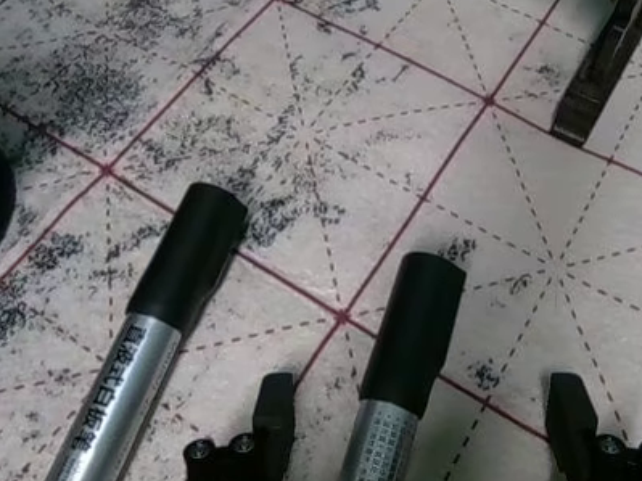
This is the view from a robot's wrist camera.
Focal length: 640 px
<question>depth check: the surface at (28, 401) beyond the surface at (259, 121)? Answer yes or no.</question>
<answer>No</answer>
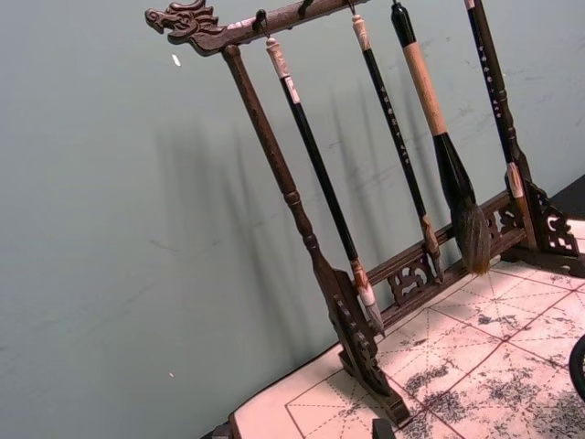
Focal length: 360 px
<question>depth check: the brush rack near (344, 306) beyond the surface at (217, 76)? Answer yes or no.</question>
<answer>No</answer>
